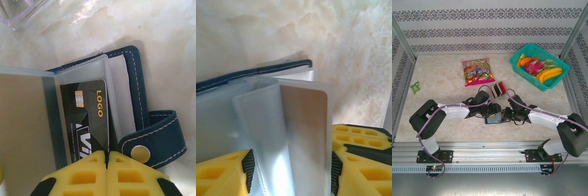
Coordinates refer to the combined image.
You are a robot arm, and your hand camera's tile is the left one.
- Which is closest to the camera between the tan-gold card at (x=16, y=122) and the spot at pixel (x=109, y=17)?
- Pretty sure it's the tan-gold card at (x=16, y=122).
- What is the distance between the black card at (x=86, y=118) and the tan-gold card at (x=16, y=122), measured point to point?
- I'd say 3.9 cm.
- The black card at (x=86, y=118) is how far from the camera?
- Its depth is about 10.3 cm.
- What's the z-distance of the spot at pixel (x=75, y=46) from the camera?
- Estimated at 11.7 cm.
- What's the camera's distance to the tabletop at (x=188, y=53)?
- I'd estimate 8.5 cm.
